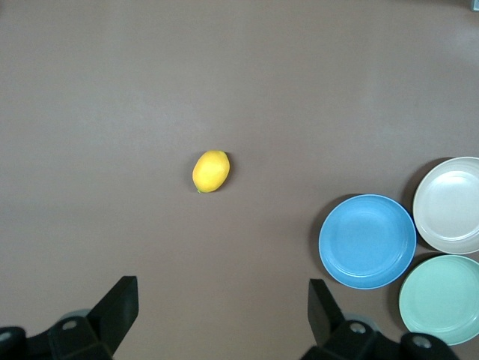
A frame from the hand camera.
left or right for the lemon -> left
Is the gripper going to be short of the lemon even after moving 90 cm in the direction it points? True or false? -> false
